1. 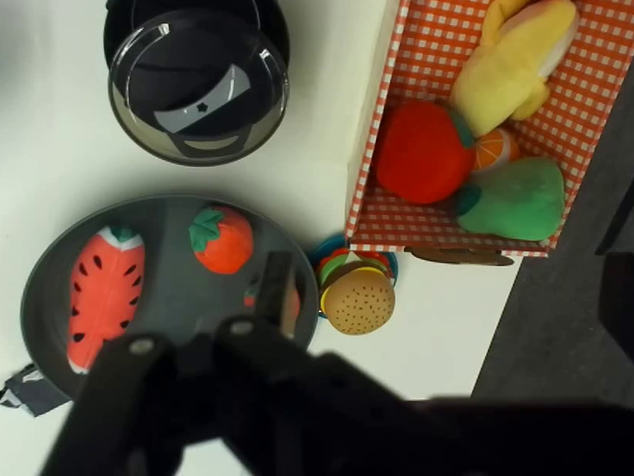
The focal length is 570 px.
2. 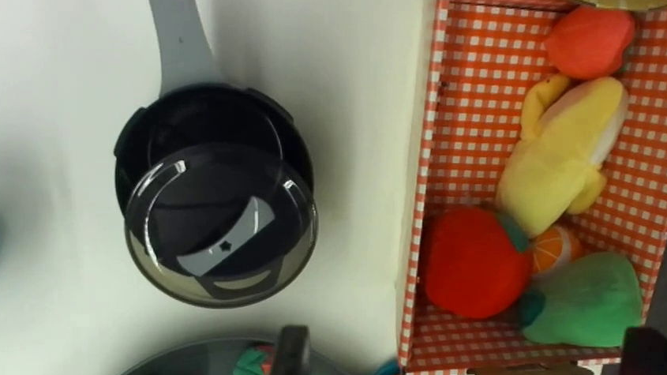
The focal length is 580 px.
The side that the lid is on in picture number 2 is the left.
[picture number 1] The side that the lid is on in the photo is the left.
